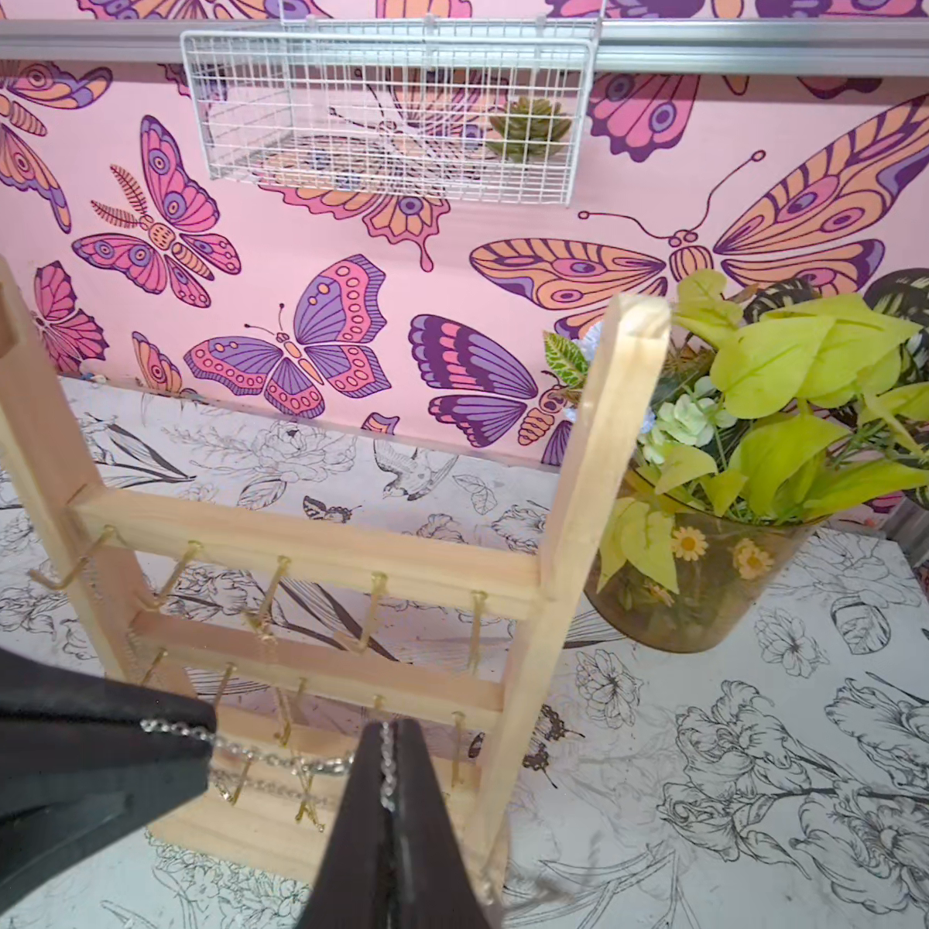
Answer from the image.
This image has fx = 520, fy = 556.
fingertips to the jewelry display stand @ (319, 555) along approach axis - 11.0cm.
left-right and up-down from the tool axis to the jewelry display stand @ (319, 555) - Left 3.0cm, then down 4.0cm.
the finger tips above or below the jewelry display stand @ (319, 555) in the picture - Below.
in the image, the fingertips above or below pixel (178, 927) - Above.
